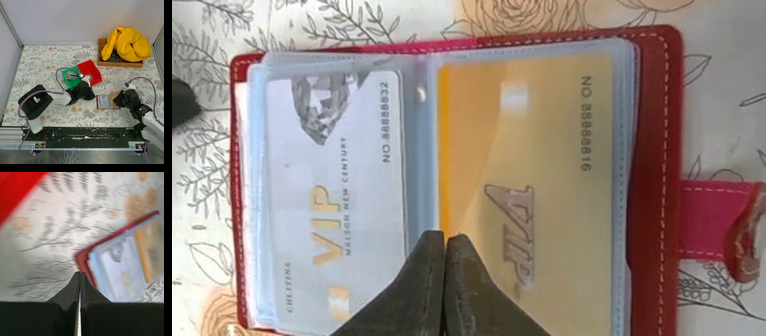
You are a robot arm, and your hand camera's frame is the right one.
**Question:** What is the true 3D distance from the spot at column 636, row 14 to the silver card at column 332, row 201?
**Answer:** 11.0 centimetres

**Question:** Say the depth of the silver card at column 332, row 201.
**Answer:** 20.2 centimetres

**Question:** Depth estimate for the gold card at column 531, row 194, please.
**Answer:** 17.3 centimetres

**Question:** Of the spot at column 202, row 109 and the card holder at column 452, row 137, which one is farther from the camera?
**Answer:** the spot at column 202, row 109

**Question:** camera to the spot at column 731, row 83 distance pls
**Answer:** 16.1 centimetres

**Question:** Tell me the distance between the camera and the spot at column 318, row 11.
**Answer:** 21.5 centimetres

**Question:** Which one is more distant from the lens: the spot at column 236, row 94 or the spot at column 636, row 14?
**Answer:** the spot at column 236, row 94

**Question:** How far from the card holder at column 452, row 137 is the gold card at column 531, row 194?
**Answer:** 2.9 centimetres

